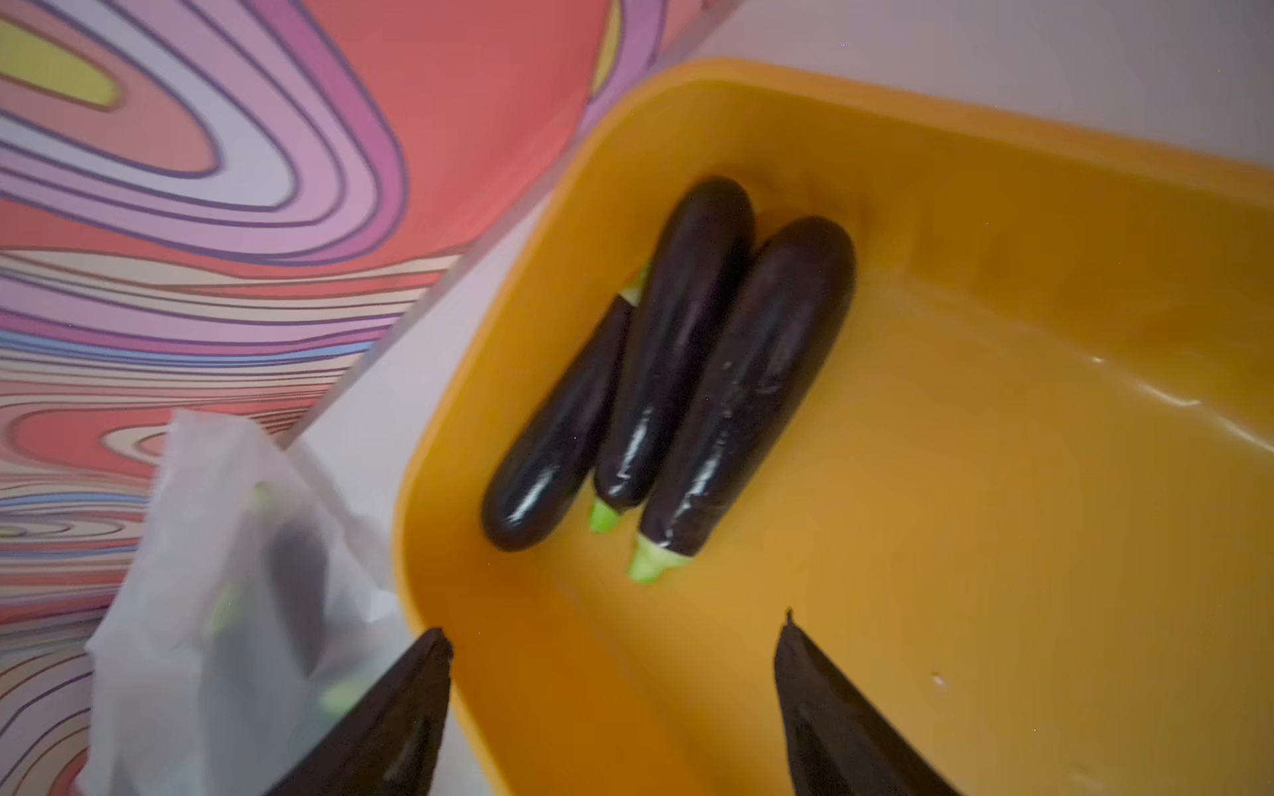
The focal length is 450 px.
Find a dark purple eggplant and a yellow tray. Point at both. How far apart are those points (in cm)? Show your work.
Dark purple eggplant: pixel (789, 308), depth ≈ 16.9 cm
Yellow tray: pixel (1002, 515), depth ≈ 15.3 cm
Gap in the image plane ≈ 9.6 cm
Depth gap = 16.9 − 15.3 = 1.6 cm
Straight-line distance = √(gap in the image plane² + depth gap²) = √(9.6² + 1.6²) = 9.7 cm
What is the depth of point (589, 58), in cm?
27.9
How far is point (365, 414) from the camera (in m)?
0.364
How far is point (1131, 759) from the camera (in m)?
0.131
